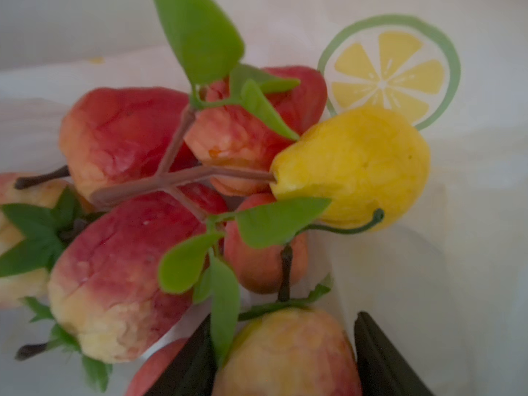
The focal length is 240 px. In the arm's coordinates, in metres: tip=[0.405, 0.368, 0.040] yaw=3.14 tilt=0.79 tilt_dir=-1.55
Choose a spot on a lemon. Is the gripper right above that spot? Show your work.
Lemon: at (358, 160)
Spot straight below the gripper: (283, 326)
Offset right in the picture: about 0.028 m
Offset up in the picture: about 0.054 m
Picture right, in the arm's axes = (cos(yaw), sin(yaw)) = (cos(3.14), sin(3.14)) = (-1.000, 0.002)
Picture up, in the arm's axes = (-sin(yaw), cos(yaw)) = (-0.002, -1.000)
Move = offset right * picture right + offset up * picture up = 0.028 * (-1.000, 0.002) + 0.054 * (-0.002, -1.000) = (-0.028, -0.054) m
Target = tip + move = (0.405, 0.368) + (-0.028, -0.054) = (0.377, 0.314) m
Length of the move = sqrt((-0.028)^2 + (-0.054)^2) = 0.061 m
Lined up (within 0.02 m)? 0.061 >= 0.02, so no
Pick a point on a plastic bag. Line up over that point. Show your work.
Plastic bag: at (491, 284)
Spot straight below the gripper: (283, 326)
Offset right in the picture: about 0.102 m
Offset up in the picture: about 0.012 m
Picture right, in the arm's axes = (cos(yaw), sin(yaw)) = (cos(3.14), sin(3.14)) = (-1.000, 0.002)
Picture up, in the arm's axes = (-sin(yaw), cos(yaw)) = (-0.002, -1.000)
Move = offset right * picture right + offset up * picture up = 0.102 * (-1.000, 0.002) + 0.012 * (-0.002, -1.000) = (-0.102, -0.012) m
Target = tip + move = (0.405, 0.368) + (-0.102, -0.012) = (0.303, 0.356) m
Length of the move = sqrt((-0.102)^2 + (-0.012)^2) = 0.103 m
Already lined up (within 0.02 m)? 0.103 >= 0.02, so no
